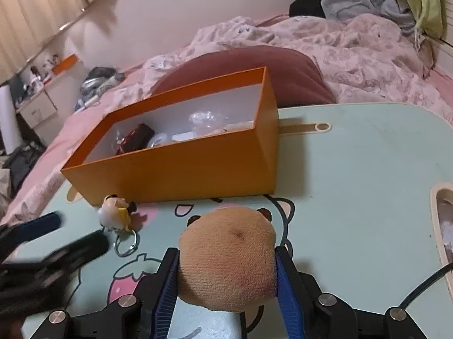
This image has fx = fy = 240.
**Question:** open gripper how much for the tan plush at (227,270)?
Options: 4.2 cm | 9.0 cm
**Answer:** 4.2 cm

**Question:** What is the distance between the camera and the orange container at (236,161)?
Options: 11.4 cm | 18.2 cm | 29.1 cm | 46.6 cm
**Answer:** 18.2 cm

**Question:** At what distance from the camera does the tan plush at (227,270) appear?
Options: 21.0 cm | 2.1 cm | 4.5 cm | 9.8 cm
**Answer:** 9.8 cm

